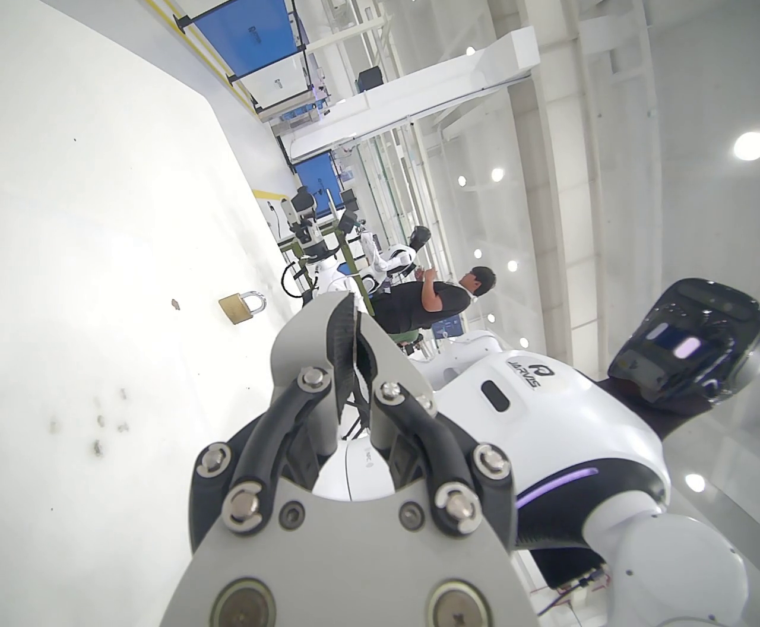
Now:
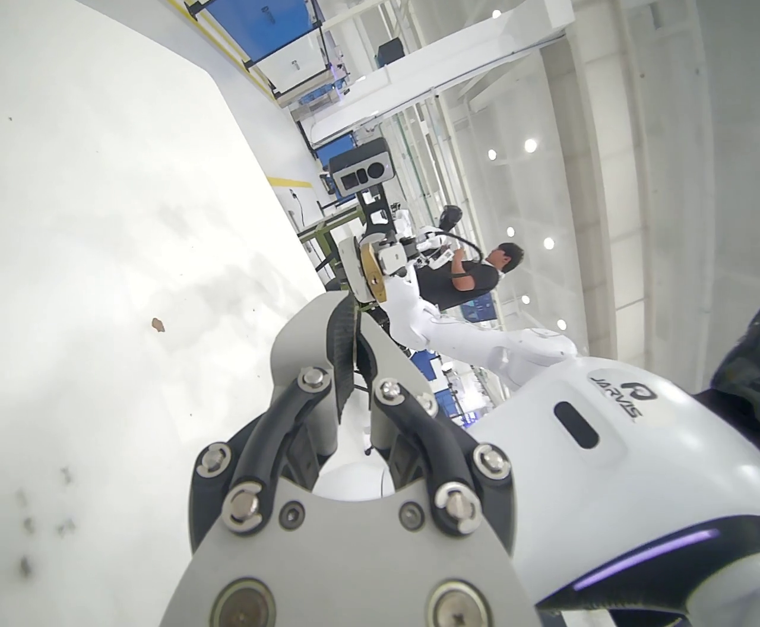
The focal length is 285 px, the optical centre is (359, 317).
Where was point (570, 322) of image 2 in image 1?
[532, 340]
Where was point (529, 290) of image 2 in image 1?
[495, 309]
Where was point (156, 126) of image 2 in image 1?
[167, 146]
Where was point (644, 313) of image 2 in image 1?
[597, 332]
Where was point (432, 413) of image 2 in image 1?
on the gripper
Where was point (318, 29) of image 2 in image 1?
[302, 52]
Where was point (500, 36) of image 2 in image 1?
[472, 72]
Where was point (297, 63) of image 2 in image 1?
[280, 82]
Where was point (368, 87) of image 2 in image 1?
[347, 110]
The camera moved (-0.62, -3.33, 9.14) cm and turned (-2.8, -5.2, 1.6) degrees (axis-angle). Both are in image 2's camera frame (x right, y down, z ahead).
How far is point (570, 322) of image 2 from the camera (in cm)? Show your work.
Match in image 1: (532, 340)
Lens distortion: small
Without the rotation = (532, 340) rotated by (2.8, 5.2, -1.6) degrees = (570, 322)
Shift in x = 570 - 570 = 0 px, too small to triangulate
Depth by eye ≈ 464.5 cm
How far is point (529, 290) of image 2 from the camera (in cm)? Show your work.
Match in image 1: (495, 309)
Lens distortion: small
Without the rotation = (495, 309) rotated by (2.8, 5.2, -1.6) degrees = (528, 290)
Shift in x = 528 - 529 = -1 px, too small to triangulate
Depth by eye ≈ 524.9 cm
